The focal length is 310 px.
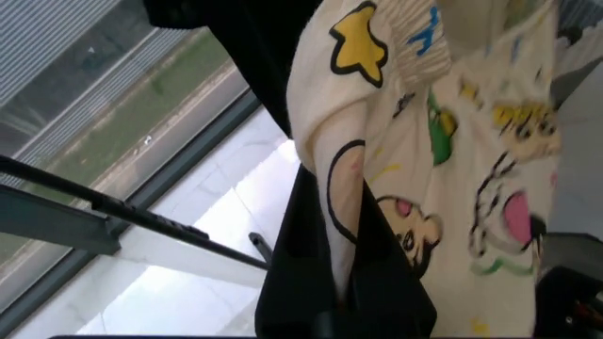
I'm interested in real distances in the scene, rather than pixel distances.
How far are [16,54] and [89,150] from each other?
1.458ft

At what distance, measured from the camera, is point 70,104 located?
1210 millimetres

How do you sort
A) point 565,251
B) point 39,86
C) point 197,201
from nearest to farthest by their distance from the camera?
point 565,251
point 39,86
point 197,201

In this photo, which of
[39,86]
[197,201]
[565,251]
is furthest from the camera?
[197,201]

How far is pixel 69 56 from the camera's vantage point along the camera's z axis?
1115mm

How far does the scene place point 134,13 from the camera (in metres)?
1.144

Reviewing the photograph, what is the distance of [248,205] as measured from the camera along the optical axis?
1.454m

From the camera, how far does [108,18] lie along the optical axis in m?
1.109

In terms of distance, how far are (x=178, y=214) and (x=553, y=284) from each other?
151.9 cm

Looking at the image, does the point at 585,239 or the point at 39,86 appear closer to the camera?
the point at 585,239

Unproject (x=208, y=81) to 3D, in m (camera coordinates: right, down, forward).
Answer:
(-0.429, -0.432, 1.458)

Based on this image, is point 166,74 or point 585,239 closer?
point 585,239

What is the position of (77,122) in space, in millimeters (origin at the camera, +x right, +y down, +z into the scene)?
(-918, -205, 1266)

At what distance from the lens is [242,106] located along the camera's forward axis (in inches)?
63.52

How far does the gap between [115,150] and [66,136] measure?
198 millimetres

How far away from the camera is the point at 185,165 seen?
1.666 meters

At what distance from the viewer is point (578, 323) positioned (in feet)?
2.227

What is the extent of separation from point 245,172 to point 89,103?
0.714m

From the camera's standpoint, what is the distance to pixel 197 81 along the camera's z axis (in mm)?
1429

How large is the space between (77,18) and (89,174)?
0.696 m

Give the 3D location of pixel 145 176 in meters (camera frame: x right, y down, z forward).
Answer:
(-0.806, 0.024, 1.610)

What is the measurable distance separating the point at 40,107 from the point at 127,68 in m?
0.349

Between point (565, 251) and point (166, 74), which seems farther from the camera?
point (166, 74)
